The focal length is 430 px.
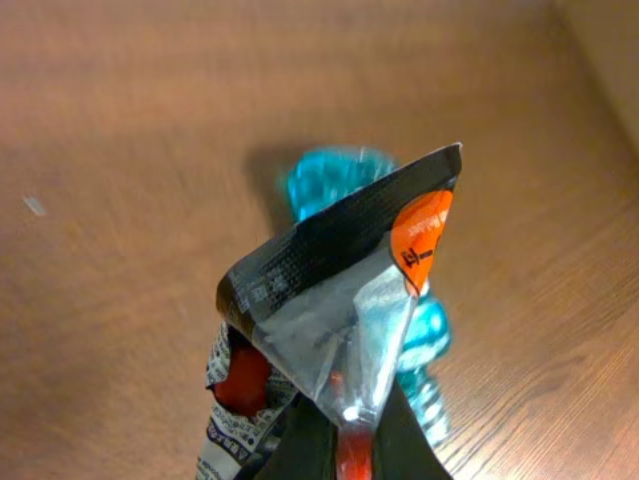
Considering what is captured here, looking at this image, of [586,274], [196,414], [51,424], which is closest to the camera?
[51,424]

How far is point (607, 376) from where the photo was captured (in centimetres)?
38.0

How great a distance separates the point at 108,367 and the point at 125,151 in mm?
112

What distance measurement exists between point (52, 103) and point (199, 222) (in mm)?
93

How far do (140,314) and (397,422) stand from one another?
0.179m

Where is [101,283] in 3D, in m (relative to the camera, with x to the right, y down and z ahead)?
(-0.103, 0.021, 0.215)

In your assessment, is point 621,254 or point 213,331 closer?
point 213,331

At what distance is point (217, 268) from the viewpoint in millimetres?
243

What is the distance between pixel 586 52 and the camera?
0.622m

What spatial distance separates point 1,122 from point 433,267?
268mm

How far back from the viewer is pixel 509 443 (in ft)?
0.977

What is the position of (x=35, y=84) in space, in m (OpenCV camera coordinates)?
(-0.144, -0.079, 0.232)

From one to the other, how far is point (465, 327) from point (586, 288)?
0.189 meters

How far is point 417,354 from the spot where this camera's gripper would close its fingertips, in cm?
15.7

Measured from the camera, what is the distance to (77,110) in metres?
0.238

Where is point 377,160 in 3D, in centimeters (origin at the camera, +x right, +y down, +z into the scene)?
(3.8, -5.2, 28.1)

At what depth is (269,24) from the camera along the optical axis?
1.063 ft

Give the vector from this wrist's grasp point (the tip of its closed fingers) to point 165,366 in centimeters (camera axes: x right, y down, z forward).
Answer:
(-8.1, 2.7, 12.0)

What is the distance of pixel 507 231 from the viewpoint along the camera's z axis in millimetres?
379

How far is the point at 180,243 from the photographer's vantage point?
0.783 ft

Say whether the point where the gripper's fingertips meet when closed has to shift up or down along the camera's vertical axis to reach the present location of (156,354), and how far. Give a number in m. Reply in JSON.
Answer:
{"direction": "down", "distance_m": 0.021}

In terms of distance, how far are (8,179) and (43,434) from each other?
0.115 m

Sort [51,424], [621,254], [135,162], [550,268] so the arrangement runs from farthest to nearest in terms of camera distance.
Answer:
[621,254], [550,268], [135,162], [51,424]

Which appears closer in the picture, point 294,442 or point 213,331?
point 294,442

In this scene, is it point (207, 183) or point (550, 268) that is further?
point (550, 268)

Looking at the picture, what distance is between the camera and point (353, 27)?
1.216ft

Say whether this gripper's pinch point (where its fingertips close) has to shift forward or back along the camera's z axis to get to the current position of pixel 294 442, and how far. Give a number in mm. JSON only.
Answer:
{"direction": "back", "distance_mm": 30}
